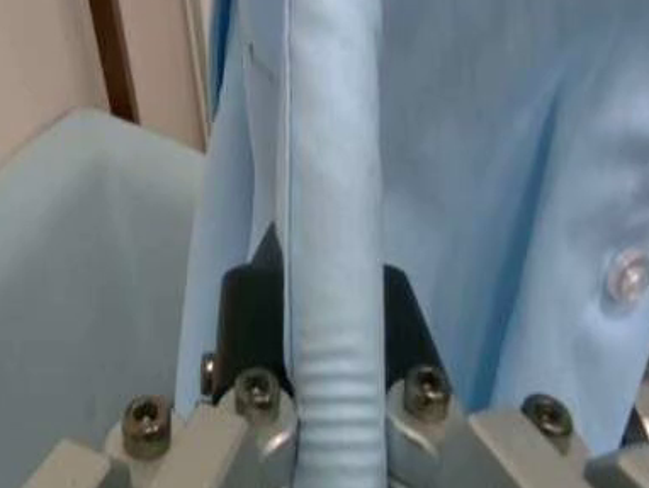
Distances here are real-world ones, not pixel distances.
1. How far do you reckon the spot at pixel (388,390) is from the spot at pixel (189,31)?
1266 mm
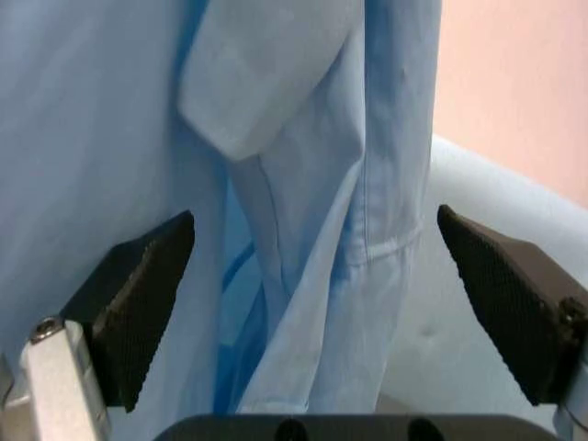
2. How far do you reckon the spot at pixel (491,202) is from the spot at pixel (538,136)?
157 mm
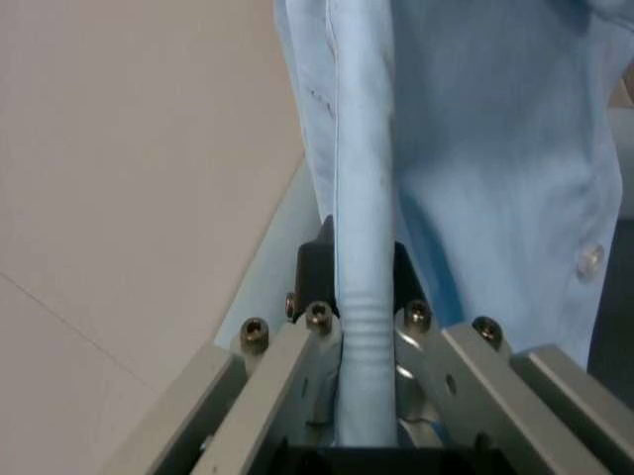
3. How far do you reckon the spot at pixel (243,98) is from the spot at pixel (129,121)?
230 mm
